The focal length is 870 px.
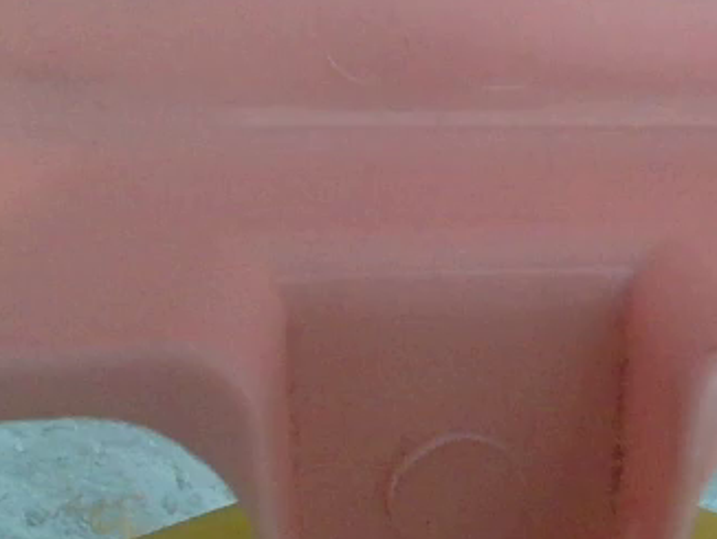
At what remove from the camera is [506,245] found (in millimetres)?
55

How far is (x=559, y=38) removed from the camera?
0.072 metres

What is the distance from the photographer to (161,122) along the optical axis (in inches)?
2.94

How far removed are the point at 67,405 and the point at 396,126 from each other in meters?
0.036

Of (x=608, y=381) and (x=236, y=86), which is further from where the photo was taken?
(x=236, y=86)

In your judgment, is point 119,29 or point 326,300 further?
point 119,29

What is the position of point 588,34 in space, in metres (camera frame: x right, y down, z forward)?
(0.020, -0.020, 0.072)

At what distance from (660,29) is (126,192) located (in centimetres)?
4.6

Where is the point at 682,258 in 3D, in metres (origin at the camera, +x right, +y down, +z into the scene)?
(0.021, -0.001, 0.053)

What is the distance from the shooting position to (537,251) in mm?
55

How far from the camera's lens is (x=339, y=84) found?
2.96 inches

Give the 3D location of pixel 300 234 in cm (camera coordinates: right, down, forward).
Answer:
(-0.4, -0.2, 5.8)

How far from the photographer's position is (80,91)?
7.6 centimetres

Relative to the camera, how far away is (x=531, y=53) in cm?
7.3

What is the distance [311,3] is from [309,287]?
3.1 centimetres

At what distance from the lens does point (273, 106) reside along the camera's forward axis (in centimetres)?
7.6

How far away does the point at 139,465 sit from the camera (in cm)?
34.9

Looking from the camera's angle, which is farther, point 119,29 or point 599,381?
point 119,29

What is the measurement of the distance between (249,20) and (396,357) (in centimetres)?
3.5

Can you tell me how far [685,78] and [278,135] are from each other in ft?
0.117
